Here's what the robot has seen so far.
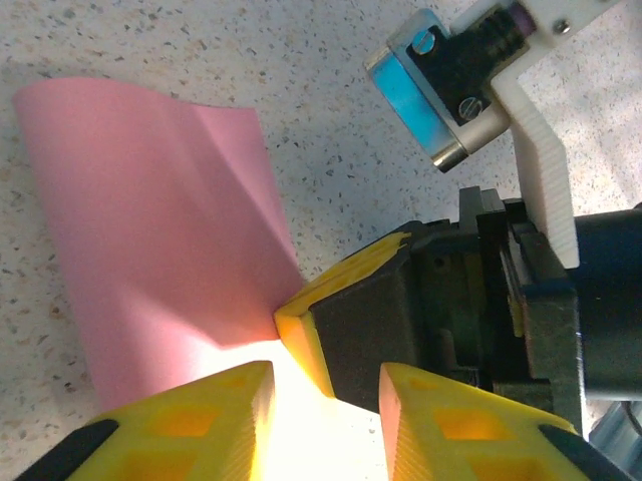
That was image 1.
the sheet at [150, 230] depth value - 15cm.
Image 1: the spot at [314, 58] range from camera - 19cm.
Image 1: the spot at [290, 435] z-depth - 16cm.
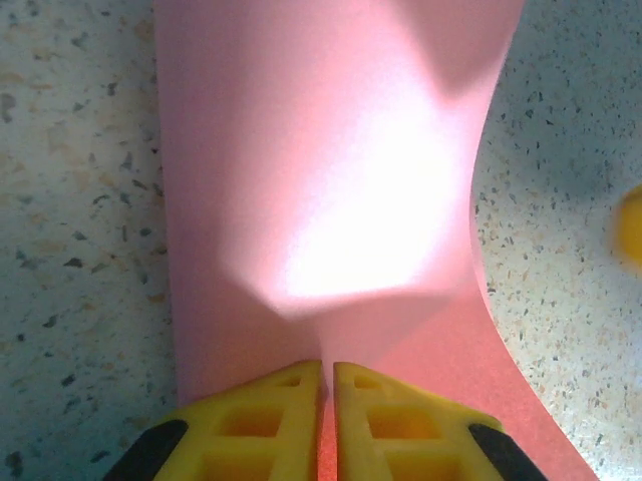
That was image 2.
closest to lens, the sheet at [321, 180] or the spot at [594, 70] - The sheet at [321, 180].
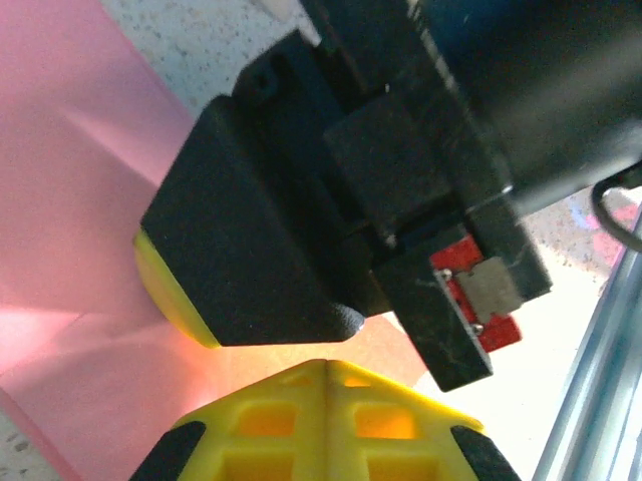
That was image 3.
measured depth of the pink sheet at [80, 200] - 13cm.
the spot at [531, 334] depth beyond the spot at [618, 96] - 13cm.
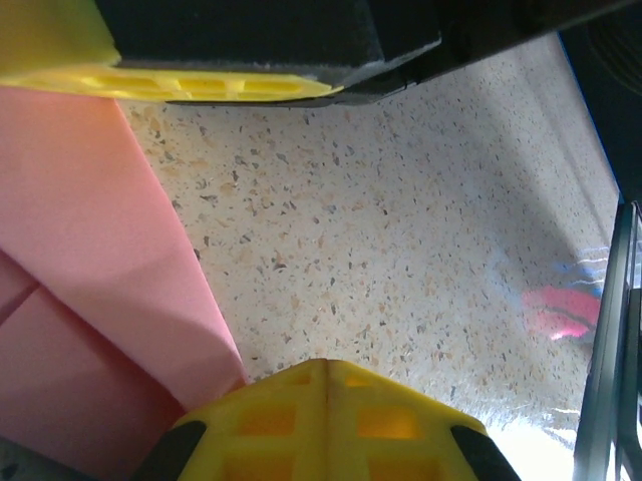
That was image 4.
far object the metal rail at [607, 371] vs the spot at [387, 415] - The metal rail at [607, 371].
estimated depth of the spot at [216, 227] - 10cm.
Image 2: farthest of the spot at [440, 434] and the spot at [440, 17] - The spot at [440, 17].
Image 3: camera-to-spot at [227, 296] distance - 9cm.
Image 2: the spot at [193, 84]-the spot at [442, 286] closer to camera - The spot at [193, 84].
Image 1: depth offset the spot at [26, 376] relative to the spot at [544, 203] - 2cm.
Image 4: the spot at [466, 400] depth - 15cm.
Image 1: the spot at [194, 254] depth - 15cm.
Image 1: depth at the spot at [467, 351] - 12cm.
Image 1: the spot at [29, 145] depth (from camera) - 13cm.
